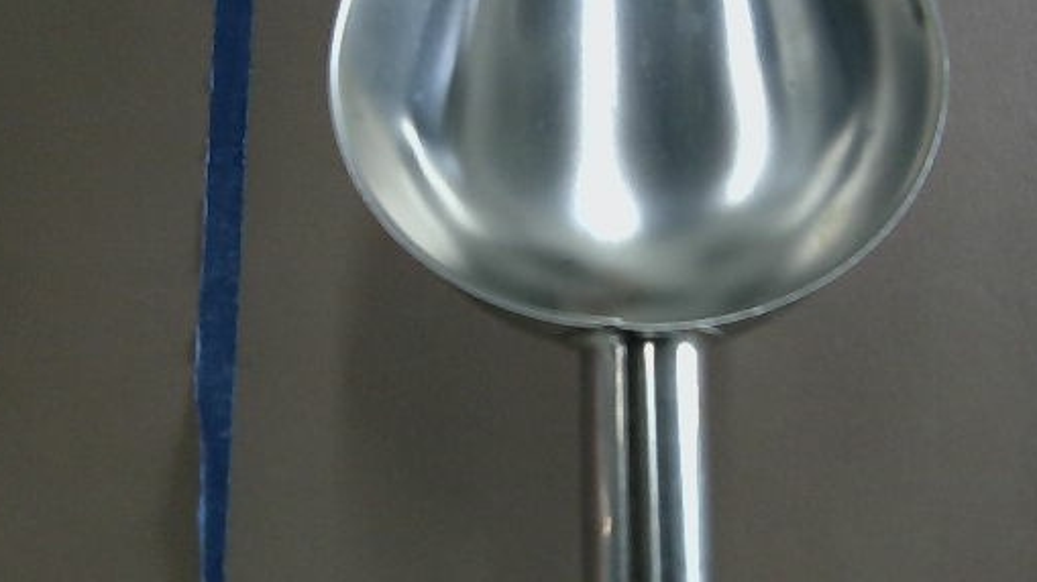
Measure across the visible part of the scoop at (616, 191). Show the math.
Real span ~ 9.4 cm
Endpoints: (359, 191), (917, 191)
Apparent span = 917 - 359 = 558 px
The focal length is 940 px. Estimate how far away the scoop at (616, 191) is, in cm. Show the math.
Distance from the camera = focal length * real span / apparent span = 940 * 9.4 / 558 = 15.8 cm
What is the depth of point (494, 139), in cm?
16.2
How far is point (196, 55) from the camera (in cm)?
24.3
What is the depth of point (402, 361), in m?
0.241
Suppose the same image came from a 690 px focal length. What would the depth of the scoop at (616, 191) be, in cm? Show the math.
Distance from the camera = focal length * real span / apparent span = 690 * 9.4 / 558 = 11.6 cm
